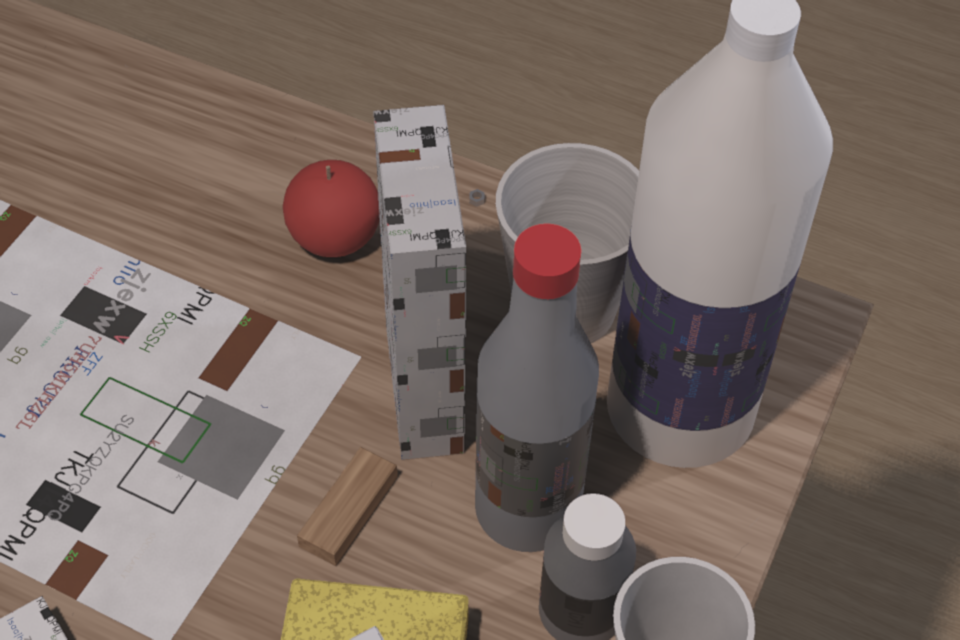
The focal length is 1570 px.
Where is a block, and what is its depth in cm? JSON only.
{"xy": [347, 506], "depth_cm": 86.8}
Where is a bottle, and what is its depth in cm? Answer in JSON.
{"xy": [535, 396], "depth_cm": 75.1}
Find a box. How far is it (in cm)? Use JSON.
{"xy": [422, 278], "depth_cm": 76.8}
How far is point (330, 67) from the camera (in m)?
2.379
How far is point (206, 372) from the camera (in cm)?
93.8
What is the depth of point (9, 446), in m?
0.906
